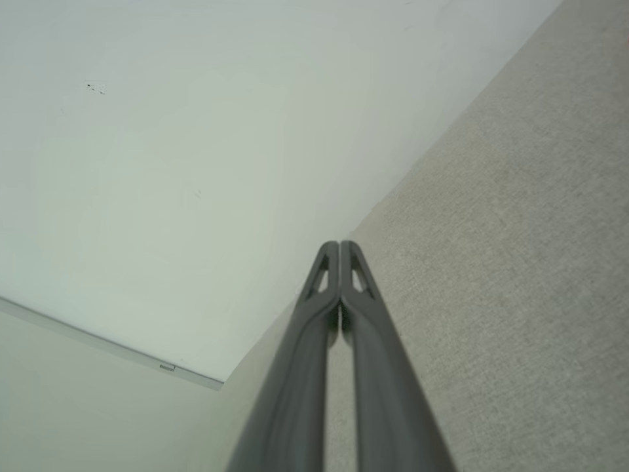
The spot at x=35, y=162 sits 28 inches from the camera.
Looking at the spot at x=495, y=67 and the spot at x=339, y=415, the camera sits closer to the spot at x=339, y=415.
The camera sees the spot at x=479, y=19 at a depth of 19 inches.
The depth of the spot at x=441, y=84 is 21 inches.
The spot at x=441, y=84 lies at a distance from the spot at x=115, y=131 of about 25 inches.
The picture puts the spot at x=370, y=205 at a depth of 27 inches.
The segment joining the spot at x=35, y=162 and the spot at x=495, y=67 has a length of 37 inches.
